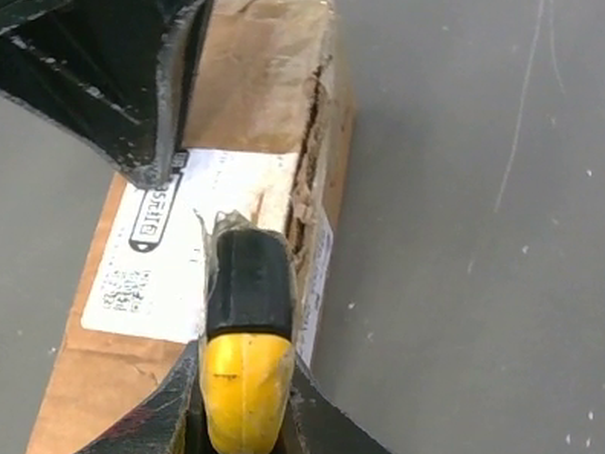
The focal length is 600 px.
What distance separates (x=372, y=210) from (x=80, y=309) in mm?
141

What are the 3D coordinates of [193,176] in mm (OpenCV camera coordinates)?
(-40, -18, 218)

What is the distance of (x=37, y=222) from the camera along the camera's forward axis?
306mm

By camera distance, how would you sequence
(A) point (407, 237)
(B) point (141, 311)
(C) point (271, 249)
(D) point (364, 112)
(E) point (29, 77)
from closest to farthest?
(C) point (271, 249)
(E) point (29, 77)
(B) point (141, 311)
(A) point (407, 237)
(D) point (364, 112)

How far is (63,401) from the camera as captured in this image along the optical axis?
0.185 meters

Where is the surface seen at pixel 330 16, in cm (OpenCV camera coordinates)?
(1.0, -8.0, 23.5)

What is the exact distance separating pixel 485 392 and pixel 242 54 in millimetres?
164

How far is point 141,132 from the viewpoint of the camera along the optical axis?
188 millimetres

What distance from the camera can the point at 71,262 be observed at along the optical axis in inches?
11.48

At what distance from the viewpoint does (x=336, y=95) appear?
0.829ft

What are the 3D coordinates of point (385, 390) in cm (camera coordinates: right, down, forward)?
(3.4, 6.7, 24.4)

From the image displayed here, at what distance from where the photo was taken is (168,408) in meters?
0.096

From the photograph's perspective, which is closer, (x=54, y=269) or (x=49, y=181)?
(x=54, y=269)

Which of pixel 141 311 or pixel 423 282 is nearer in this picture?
pixel 141 311

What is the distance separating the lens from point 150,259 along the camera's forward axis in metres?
0.204

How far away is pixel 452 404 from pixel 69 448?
0.146m

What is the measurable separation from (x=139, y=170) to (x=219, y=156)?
0.099ft

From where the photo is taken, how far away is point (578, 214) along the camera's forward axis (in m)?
0.268

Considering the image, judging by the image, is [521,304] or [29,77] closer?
[29,77]

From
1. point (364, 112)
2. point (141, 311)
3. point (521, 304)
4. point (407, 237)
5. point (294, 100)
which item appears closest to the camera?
point (141, 311)

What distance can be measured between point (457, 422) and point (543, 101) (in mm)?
158

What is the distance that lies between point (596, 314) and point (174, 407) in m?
0.206

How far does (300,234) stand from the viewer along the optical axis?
0.715 ft
